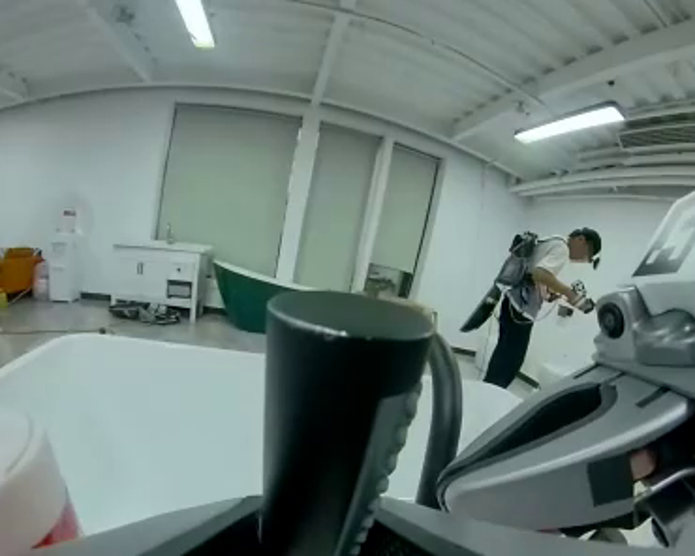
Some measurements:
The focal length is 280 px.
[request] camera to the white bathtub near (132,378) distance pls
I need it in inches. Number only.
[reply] 23.2
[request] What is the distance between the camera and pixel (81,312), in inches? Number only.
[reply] 89.3
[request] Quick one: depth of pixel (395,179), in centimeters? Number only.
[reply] 383.0
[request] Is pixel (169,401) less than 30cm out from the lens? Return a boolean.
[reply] False
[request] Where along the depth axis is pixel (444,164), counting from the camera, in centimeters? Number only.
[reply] 385.3
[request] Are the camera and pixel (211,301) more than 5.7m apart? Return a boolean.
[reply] False
